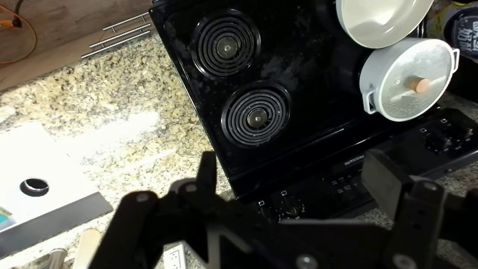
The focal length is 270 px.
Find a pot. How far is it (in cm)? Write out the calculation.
Pixel: (409, 69)
Edge pixels: (360, 76), (449, 82)
Span in the image = √((449 - 360)² + (82 - 76)²) = 89 px
True span ≈ 25.9 cm
Distance from the camera = focal length · true span / span in the image = 270 · 25.9 / 89 = 78.6 cm
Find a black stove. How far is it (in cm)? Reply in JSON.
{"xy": [258, 52], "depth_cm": 74.6}
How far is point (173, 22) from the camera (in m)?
0.648
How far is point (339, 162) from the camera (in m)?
0.852
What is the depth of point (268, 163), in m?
0.940
